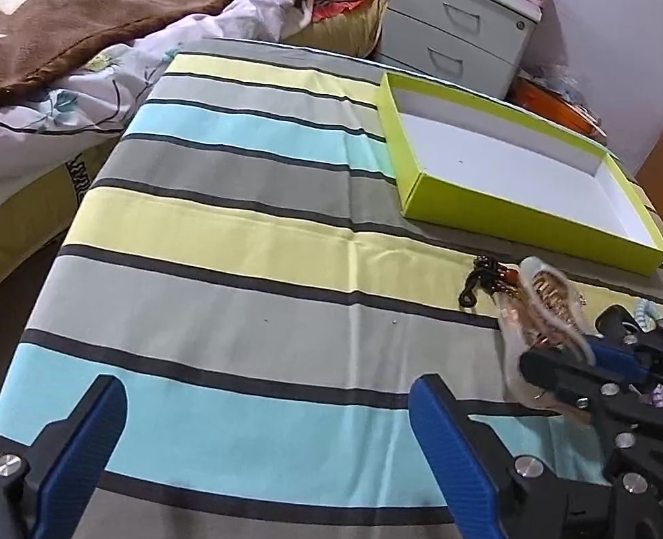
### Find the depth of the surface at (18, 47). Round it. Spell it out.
Fifteen inches.

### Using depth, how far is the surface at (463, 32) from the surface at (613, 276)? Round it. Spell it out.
Thirty-five inches.

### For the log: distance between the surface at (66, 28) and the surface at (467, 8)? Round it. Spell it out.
Thirty-six inches.

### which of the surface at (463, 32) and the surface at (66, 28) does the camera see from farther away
The surface at (463, 32).

